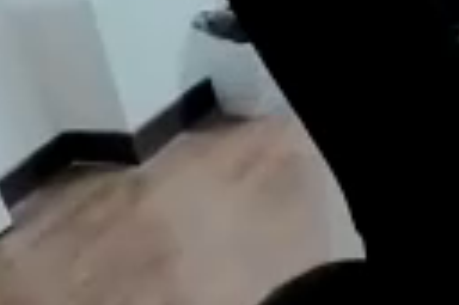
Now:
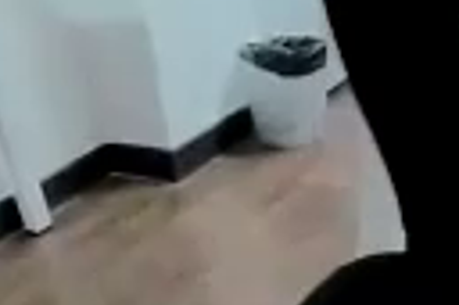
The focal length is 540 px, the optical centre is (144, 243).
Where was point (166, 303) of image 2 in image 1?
[138, 293]
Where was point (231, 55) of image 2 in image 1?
[184, 26]
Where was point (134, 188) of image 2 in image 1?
[96, 176]
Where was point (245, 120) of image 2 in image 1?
[206, 92]
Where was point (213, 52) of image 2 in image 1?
[165, 25]
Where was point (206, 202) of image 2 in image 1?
[172, 182]
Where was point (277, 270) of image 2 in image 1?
[250, 250]
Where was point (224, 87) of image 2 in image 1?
[180, 61]
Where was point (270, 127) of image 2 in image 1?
[233, 97]
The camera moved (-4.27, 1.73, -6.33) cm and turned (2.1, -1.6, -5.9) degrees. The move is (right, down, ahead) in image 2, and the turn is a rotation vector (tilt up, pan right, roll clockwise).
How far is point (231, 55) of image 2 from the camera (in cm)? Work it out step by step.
In image 1: (184, 26)
Lens distortion: too large to triangulate
Depth by eye ≈ 154.5 cm
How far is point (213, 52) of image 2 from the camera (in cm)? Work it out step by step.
In image 1: (165, 25)
Lens distortion: too large to triangulate
Depth by eye ≈ 148.1 cm
